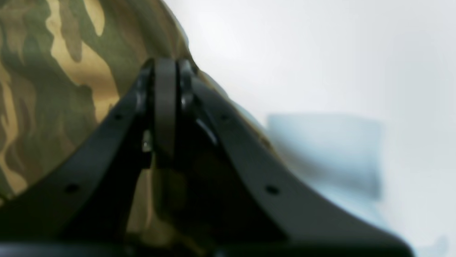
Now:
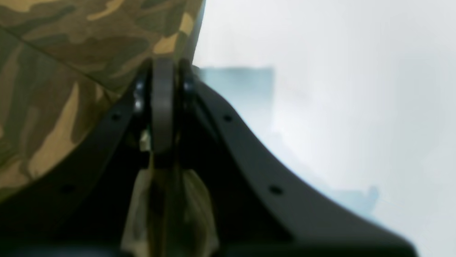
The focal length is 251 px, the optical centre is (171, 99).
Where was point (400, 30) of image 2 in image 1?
[203, 39]
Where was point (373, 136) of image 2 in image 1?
hidden
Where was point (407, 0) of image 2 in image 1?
[197, 12]
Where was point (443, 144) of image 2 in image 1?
[301, 136]
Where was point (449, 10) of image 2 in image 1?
[238, 7]
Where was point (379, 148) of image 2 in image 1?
hidden
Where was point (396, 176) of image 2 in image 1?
hidden
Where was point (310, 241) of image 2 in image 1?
on the gripper
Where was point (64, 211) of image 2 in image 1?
on the gripper
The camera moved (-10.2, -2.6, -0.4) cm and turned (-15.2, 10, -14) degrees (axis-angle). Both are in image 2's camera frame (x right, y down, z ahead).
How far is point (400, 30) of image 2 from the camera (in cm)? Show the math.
Match in image 1: (203, 39)
Lens distortion: small
Without the rotation = (203, 39) rotated by (15.2, -10, 14) degrees = (184, -31)
Shift in x = 184 - 400 = -216 px
Pixels from centre = 184 - 171 = 13 px
Depth = (focal length × move right - pixels from centre × move ahead) / shift = (251 × (-10.2) - 13 × (-0.4)) / (-216) = (-2560.2 - (-5.2)) / (-216) = -2555 / (-216) = 11.8 cm
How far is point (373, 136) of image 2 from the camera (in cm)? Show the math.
Match in image 1: hidden, so can't triangulate
Estimated depth ≈ 12.7 cm
